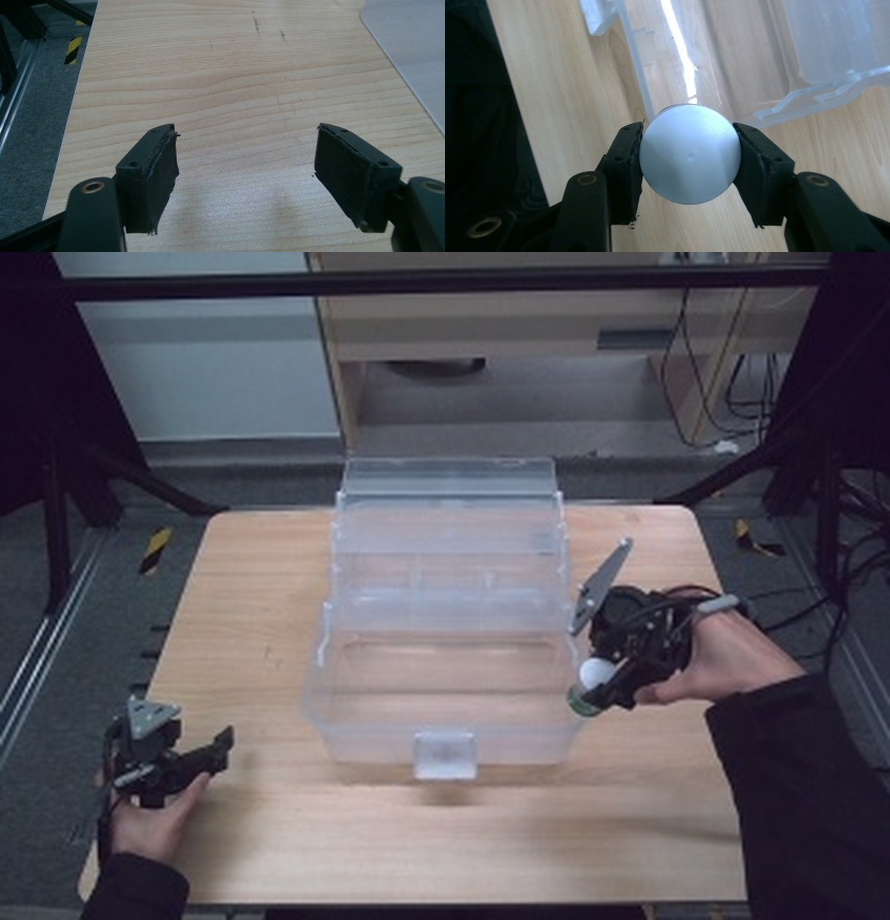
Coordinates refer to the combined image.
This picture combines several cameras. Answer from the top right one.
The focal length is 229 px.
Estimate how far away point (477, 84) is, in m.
0.294
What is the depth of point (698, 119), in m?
0.086
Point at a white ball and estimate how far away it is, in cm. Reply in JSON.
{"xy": [686, 159], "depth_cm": 8.6}
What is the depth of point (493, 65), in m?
0.311
